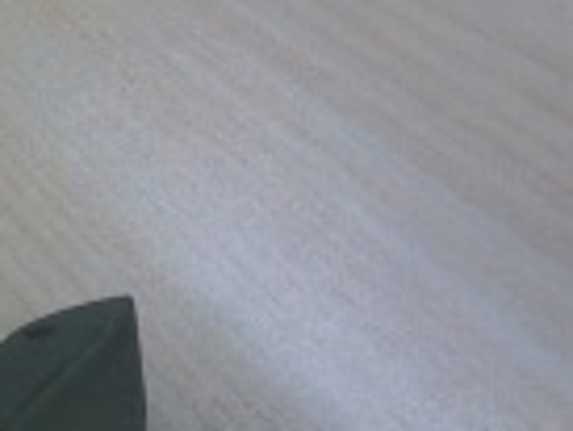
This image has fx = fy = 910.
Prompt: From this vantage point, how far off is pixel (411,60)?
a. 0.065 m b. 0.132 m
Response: b

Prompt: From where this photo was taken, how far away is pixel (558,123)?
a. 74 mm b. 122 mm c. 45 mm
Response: b

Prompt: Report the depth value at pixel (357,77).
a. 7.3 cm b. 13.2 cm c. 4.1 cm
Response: b

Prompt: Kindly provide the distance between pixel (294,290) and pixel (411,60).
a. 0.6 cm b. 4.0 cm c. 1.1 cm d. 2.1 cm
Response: b

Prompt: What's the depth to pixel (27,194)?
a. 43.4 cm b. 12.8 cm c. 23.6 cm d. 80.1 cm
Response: b

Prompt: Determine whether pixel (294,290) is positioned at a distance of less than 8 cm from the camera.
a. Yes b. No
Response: b

